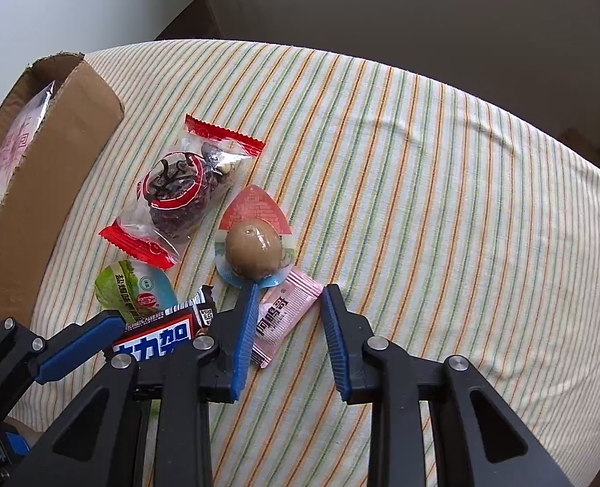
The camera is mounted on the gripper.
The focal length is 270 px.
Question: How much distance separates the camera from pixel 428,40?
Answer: approx. 396 millimeters

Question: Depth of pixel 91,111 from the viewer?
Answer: approx. 127 millimeters

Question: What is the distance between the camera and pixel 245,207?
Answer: approx. 130 millimeters

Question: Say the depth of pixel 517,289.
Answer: approx. 119 millimeters

